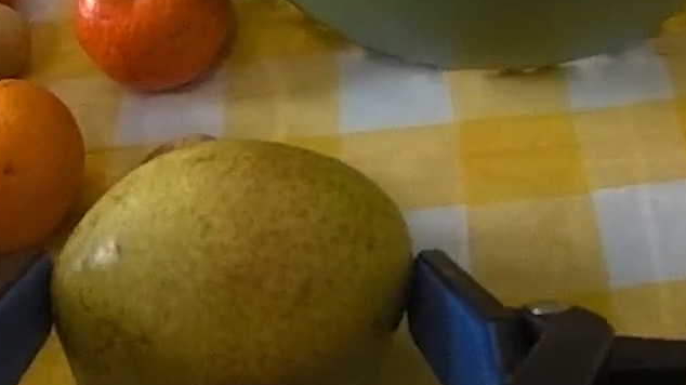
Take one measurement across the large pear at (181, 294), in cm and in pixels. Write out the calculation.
Real size ≈ 5.6 cm
Endpoints: (52, 284), (402, 313)
Size in pixels = √((402 - 52)² + (313 - 284)²) = 351 px
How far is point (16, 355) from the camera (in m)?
0.111
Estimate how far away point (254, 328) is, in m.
0.113
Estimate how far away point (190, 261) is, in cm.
11.6
